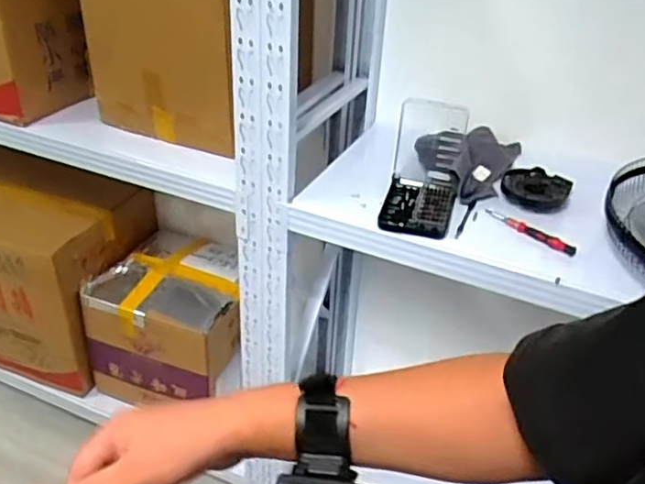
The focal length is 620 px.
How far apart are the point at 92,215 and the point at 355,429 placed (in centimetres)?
132.6

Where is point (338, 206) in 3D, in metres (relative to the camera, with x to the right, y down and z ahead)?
(0.028, -0.059, 1.042)

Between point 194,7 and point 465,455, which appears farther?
point 194,7

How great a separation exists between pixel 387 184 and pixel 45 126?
2.235ft

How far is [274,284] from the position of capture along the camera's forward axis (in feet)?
3.81

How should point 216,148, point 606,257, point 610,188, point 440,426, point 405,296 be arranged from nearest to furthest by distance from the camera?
point 440,426, point 606,257, point 610,188, point 216,148, point 405,296

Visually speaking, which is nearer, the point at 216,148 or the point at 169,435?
the point at 169,435

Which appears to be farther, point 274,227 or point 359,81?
point 359,81

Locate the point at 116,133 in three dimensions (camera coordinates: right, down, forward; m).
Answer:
(-0.408, -0.216, 1.248)

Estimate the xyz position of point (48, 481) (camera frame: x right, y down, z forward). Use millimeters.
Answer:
(-696, 608, 1638)

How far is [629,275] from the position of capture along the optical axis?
0.88 m

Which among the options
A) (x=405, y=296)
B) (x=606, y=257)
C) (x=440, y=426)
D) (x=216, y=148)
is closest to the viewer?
(x=440, y=426)

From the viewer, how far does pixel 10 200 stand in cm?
160.2

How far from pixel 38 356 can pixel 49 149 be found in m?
0.70

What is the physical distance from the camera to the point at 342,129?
1274 millimetres

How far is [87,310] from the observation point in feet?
5.04

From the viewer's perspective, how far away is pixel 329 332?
5.515ft

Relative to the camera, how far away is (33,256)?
4.867 ft

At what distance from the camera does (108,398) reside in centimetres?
168.5

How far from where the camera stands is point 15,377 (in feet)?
5.78

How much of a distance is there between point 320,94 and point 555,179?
1.511 ft

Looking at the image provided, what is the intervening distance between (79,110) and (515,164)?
0.87 metres

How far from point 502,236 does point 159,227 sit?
111.3 centimetres
